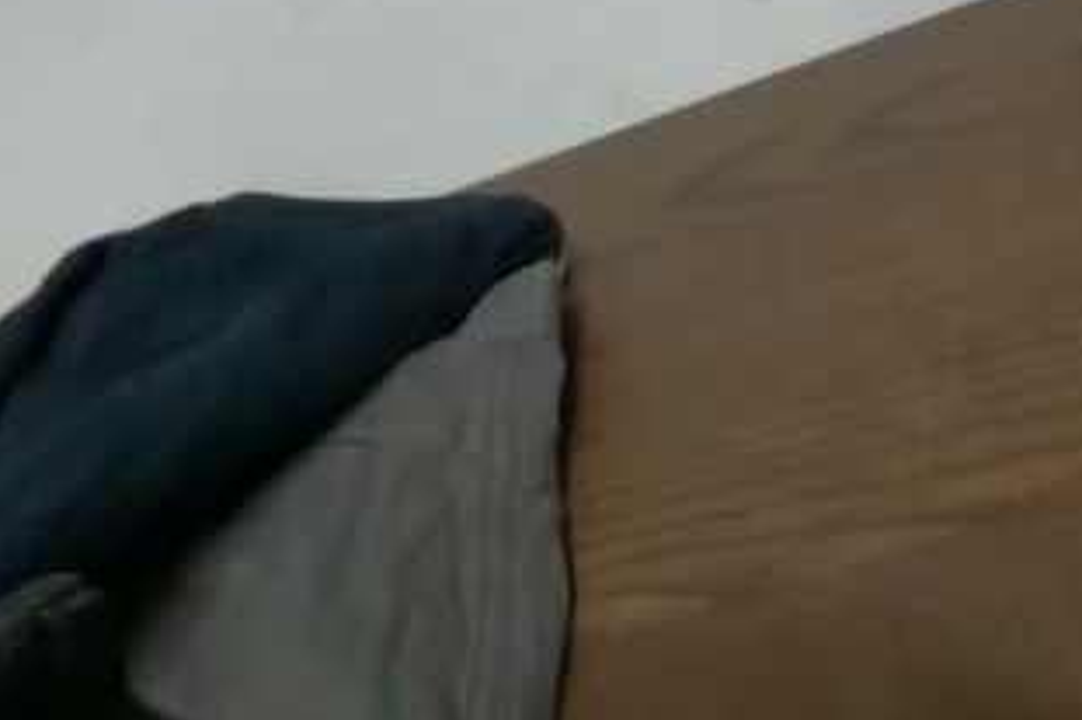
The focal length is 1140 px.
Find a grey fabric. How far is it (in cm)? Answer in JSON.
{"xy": [356, 638], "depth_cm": 29.6}
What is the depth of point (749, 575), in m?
0.326
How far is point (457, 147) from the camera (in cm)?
63.5
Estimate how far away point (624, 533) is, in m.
0.361
